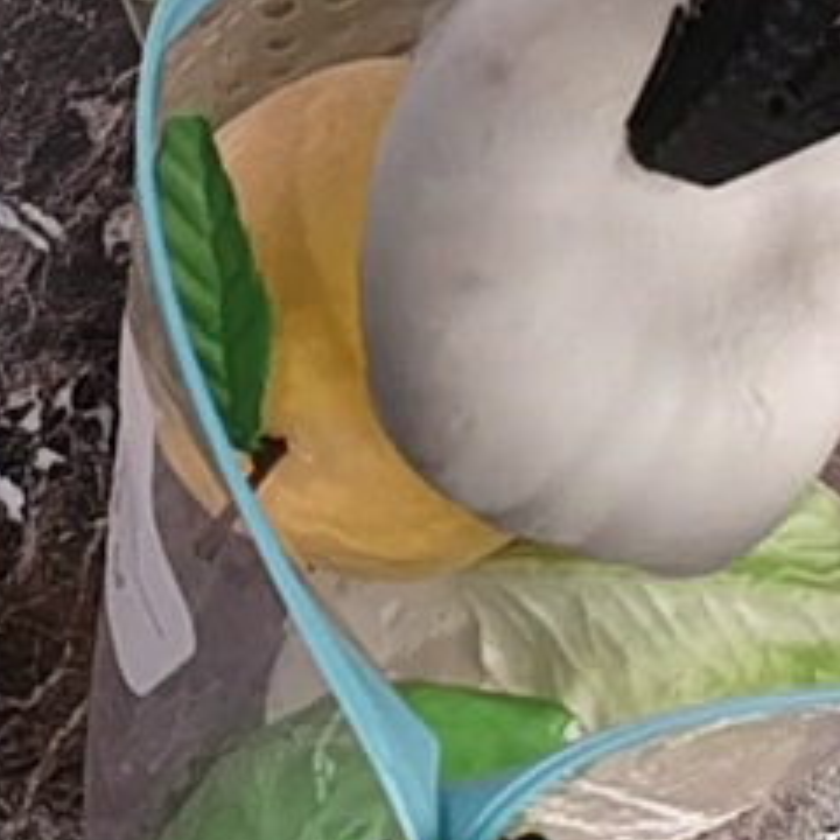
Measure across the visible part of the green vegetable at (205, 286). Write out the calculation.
Actual size ≈ 1.1 cm
Edges: (175, 297), (258, 269)
Size in the image = √((258 − 175)² + (297 − 269)²) = 88 px
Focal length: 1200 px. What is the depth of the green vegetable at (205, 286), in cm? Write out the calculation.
Distance from the camera = focal length × actual size ÷ size in the image = 1200 × 1.1 ÷ 88 = 15.0 cm
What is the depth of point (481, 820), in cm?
9.2
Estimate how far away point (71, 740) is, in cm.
25.6
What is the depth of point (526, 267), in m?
0.12
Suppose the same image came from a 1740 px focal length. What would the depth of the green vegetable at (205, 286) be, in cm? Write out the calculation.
Distance from the camera = focal length × actual size ÷ size in the image = 1740 × 1.1 ÷ 88 = 21.8 cm
